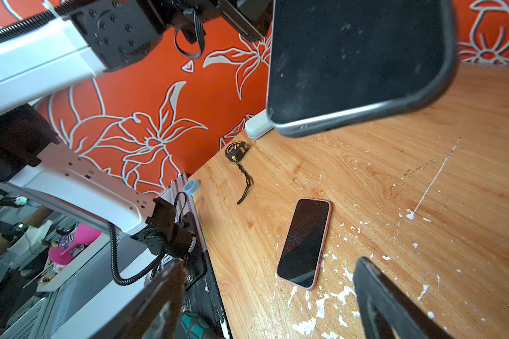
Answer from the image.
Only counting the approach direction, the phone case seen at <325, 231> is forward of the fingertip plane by 210 millimetres.
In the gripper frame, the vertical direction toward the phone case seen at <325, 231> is down.
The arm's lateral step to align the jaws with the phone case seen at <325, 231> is 98 millimetres to the right.
